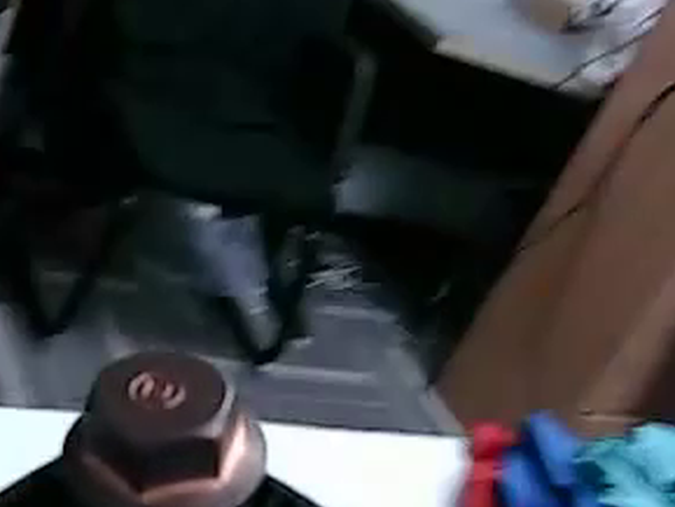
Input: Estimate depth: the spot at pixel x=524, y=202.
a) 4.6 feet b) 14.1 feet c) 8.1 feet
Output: c) 8.1 feet
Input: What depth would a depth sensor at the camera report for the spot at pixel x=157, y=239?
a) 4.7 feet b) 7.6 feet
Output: b) 7.6 feet
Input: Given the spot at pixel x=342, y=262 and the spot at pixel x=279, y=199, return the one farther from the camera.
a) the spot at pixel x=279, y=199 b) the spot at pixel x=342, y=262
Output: b) the spot at pixel x=342, y=262
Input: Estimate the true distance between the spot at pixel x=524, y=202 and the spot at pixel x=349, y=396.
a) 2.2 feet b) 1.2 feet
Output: a) 2.2 feet
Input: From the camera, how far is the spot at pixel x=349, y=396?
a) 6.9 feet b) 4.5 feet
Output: a) 6.9 feet
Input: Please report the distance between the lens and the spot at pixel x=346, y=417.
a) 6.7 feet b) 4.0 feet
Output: a) 6.7 feet
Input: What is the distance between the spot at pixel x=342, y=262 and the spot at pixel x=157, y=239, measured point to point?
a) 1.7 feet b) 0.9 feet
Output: a) 1.7 feet
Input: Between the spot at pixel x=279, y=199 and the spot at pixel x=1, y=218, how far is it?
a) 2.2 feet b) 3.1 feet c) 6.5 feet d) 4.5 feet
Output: a) 2.2 feet
